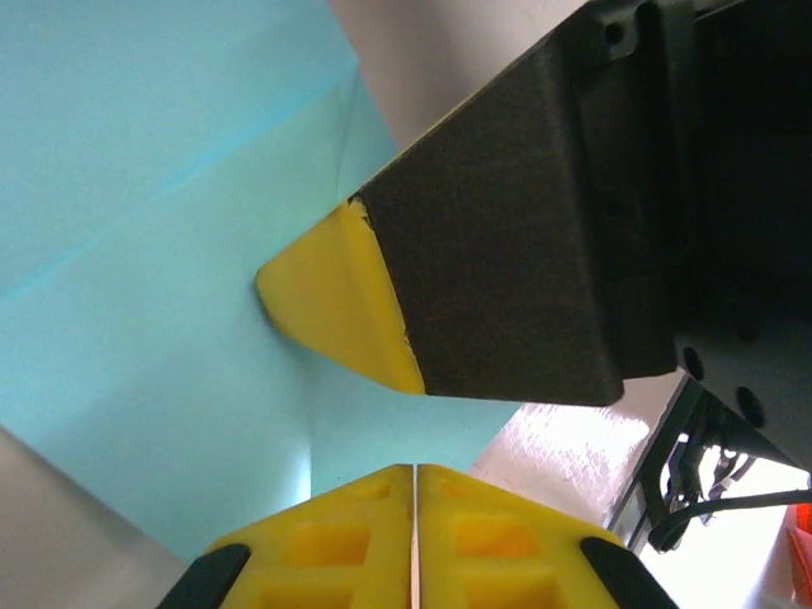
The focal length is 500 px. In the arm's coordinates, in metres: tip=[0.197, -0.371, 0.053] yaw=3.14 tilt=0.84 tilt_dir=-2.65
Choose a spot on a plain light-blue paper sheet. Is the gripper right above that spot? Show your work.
Plain light-blue paper sheet: at (182, 136)
Going straight down, the gripper lands at: (310, 441)
Offset right in the picture ~ -0.027 m
Offset up in the picture ~ 0.067 m
Picture right, in the arm's axes = (cos(yaw), sin(yaw)) = (cos(3.14), sin(3.14)) = (-1.000, 0.002)
Picture up, in the arm's axes = (-sin(yaw), cos(yaw)) = (-0.002, -1.000)
Move = offset right * picture right + offset up * picture up = -0.027 * (-1.000, 0.002) + 0.067 * (-0.002, -1.000) = (0.027, -0.067) m
Goal = tip + move = (0.197, -0.371) + (0.027, -0.067) = (0.224, -0.438) m
Length of the move = sqrt(0.027**2 + (-0.067)**2) = 0.072 m
Lined up (within 0.02 m)? 0.072 >= 0.02, so no
